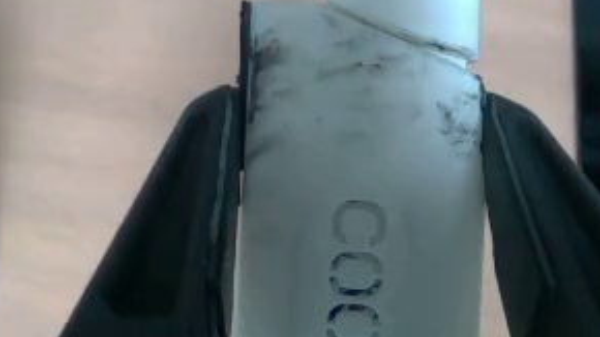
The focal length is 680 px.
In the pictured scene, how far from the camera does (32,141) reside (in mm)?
414

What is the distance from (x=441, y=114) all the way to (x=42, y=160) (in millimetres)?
340

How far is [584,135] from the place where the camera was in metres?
0.430

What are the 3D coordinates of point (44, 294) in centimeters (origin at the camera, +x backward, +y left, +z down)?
(-36.8, 13.7, 6.7)

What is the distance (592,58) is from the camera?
0.459 m

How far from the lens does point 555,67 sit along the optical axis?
45.6cm

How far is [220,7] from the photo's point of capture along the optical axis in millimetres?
473

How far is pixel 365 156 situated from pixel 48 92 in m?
0.362

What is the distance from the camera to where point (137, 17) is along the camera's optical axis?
46.6 centimetres

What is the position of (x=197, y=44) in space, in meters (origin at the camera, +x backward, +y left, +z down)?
(-0.456, 0.069, -0.084)

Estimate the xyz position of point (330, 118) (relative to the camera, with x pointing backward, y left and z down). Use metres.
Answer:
(-0.118, -0.005, -0.009)

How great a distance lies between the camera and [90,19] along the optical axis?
46.3 centimetres

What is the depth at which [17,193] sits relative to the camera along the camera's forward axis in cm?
39.7

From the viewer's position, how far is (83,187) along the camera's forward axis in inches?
15.76

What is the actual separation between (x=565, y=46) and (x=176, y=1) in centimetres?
27.4
